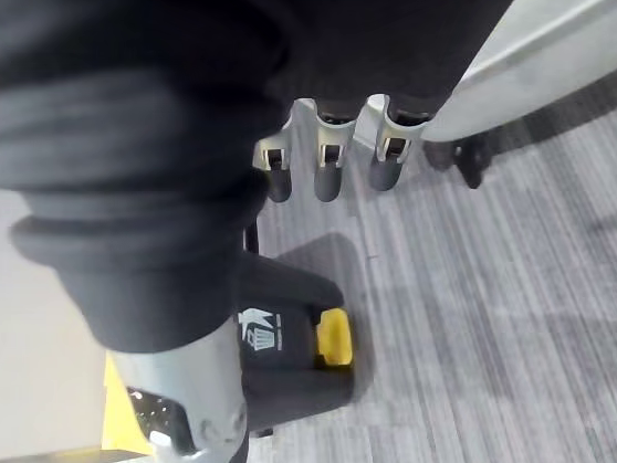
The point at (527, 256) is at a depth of 60 centimeters.
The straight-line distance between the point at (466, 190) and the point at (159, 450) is 73 centimeters.
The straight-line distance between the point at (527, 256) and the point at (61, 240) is 68 centimeters.
